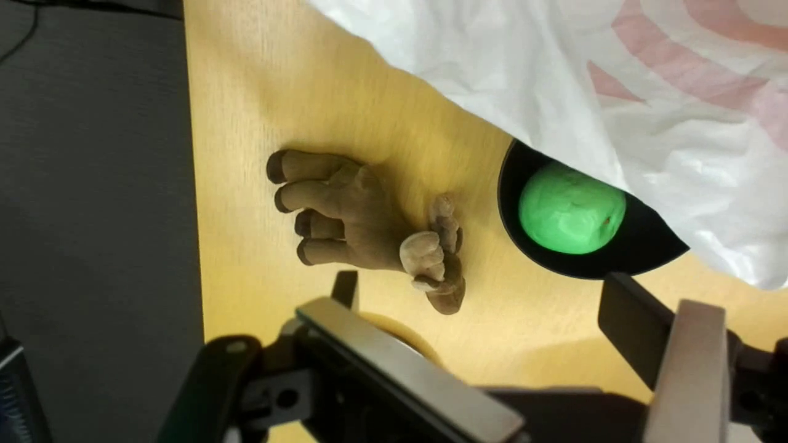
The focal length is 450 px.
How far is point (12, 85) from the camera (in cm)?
160.3
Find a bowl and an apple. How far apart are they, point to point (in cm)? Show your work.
Bowl: pixel (646, 246), depth ≈ 39.2 cm
Apple: pixel (572, 208), depth ≈ 33.3 cm
Offset in the image plane ≈ 9.3 cm
Depth offset = 39.2 - 33.3 = 5.9 cm
Distance = √(offset in the image plane² + depth offset²) = √(9.3² + 5.9²) = 11.0 cm
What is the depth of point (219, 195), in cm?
48.9
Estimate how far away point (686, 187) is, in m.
0.205
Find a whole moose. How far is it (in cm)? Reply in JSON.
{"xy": [364, 215], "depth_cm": 40.8}
